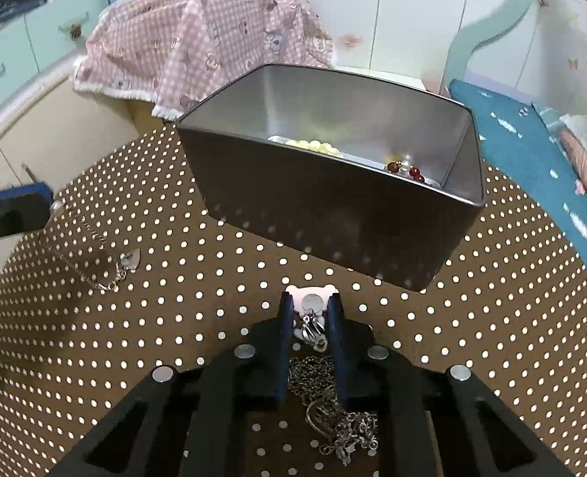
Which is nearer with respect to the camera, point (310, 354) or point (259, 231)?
point (310, 354)

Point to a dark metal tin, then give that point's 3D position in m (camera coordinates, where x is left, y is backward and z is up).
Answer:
[331, 229], at (-0.018, -0.124, 0.004)

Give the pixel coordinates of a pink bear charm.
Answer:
(310, 297)

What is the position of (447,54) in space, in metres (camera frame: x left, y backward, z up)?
(-0.729, -0.912, 0.888)

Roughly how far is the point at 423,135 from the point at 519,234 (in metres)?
0.104

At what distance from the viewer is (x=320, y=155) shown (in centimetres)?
9.4

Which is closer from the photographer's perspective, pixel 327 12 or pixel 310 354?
pixel 310 354

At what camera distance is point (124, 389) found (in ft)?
0.341

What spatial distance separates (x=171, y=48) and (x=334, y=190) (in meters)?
0.684

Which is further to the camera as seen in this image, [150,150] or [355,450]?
[150,150]

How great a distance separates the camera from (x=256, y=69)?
0.510 ft

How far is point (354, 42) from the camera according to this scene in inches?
40.54

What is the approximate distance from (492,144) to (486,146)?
4.6cm

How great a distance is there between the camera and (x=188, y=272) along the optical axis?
14.6 centimetres

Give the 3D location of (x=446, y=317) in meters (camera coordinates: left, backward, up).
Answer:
(-0.080, -0.121, -0.042)

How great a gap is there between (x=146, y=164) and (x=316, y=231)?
176 millimetres

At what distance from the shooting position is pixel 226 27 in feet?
1.841

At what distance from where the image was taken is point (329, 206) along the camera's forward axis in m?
0.113

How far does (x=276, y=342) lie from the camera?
0.084m

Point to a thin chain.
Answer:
[112, 286]
